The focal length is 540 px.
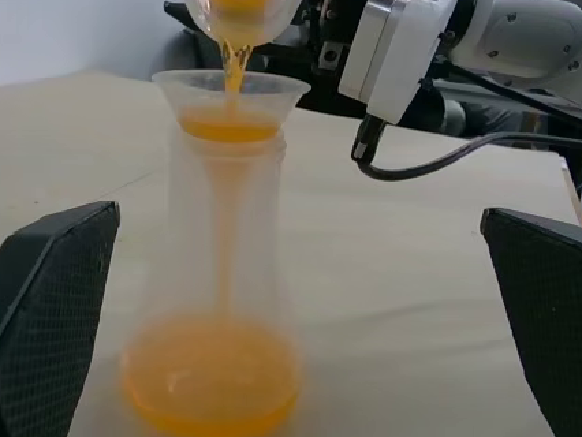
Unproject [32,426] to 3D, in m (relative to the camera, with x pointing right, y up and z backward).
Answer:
(-0.031, -0.025, -0.065)

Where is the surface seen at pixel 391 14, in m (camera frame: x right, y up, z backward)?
(0.035, 0.071, -0.185)

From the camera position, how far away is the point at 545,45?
264mm

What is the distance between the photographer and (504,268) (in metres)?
0.097

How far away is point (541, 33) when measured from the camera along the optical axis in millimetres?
259

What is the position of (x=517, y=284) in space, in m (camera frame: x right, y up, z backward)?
(0.038, -0.011, -0.092)

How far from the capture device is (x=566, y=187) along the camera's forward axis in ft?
2.074

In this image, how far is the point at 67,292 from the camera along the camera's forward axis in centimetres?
7.4

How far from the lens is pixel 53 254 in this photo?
0.070 meters

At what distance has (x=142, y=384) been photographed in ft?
0.786

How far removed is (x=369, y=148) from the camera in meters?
0.237

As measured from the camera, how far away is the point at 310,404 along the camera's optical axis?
253mm

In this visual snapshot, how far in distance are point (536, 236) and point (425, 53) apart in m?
0.121
